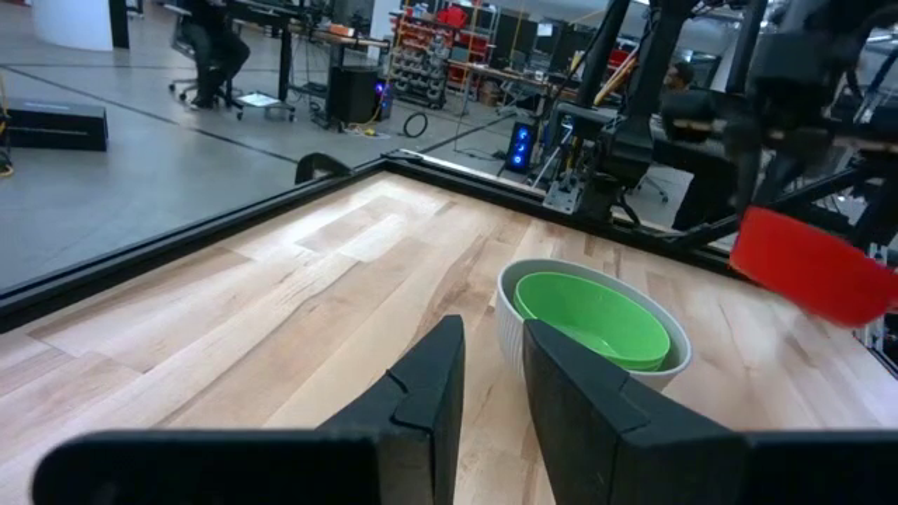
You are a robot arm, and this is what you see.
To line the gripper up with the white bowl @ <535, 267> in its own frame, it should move 6.3 cm right and 9.3 cm down.
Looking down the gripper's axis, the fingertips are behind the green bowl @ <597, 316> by 27.2 cm.
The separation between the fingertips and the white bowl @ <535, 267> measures 30.9 cm.
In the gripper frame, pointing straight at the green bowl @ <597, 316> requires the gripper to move down.
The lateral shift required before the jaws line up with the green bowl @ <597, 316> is 11.9 cm right.
